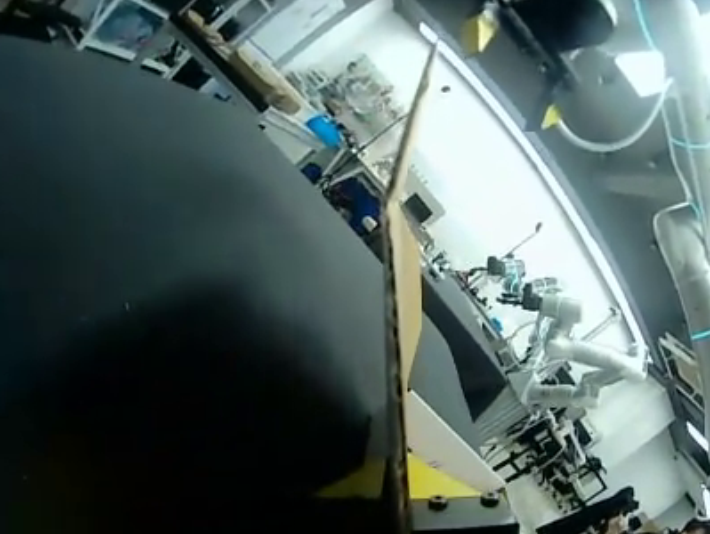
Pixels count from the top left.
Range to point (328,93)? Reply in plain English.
Looks like 4.58 metres.
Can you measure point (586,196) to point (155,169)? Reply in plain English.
It's about 4.78 metres.
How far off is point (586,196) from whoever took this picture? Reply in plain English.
It's roughly 3.94 metres from the lens.
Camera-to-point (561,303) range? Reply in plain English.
The camera is 1.37 metres from point (561,303).
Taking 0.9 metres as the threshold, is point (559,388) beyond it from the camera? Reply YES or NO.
YES
